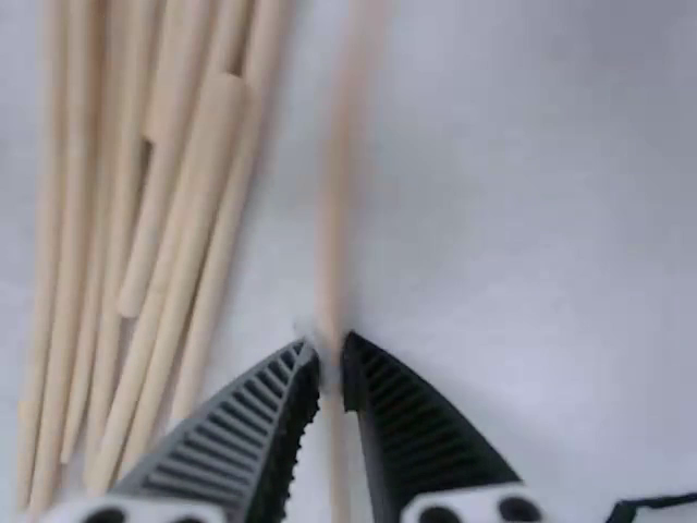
### Can you tell how much farther the camera is from the surface at (20, 97) than from the surface at (542, 75) in cm?
2.6 centimetres.

### In terms of depth, which comes first from the camera: the surface at (139, 438) or the single chopstick @ (335, 251)?
The single chopstick @ (335, 251).

### Depth of the surface at (202, 433) from the viewer in cm?
9.7 centimetres.

### Determine the distance from the single chopstick @ (335, 251) to the surface at (345, 86). Report lengths in cm.
4.4 centimetres.

